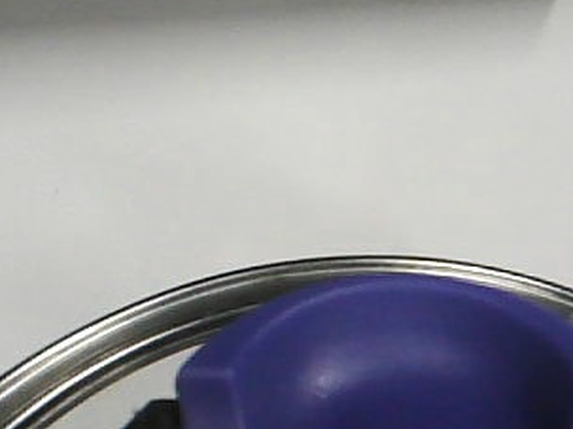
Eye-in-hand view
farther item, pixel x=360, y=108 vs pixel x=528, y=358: Pixel x=360, y=108
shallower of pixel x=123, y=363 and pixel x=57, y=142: Pixel x=123, y=363
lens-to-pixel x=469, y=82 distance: 46.8 centimeters
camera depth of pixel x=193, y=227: 43.8 centimeters
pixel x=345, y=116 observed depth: 44.7 centimeters
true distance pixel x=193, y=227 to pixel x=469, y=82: 15.7 centimeters
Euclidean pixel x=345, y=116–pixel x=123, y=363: 28.0 centimeters
